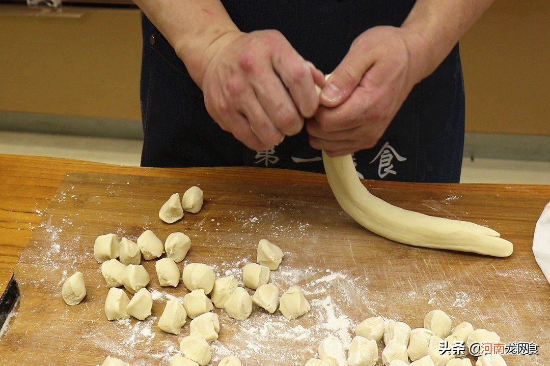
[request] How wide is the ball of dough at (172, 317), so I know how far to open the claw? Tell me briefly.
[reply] Best guess: 1.1 inches.
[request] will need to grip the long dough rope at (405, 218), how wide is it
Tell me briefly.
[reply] I'd say 1.2 inches.
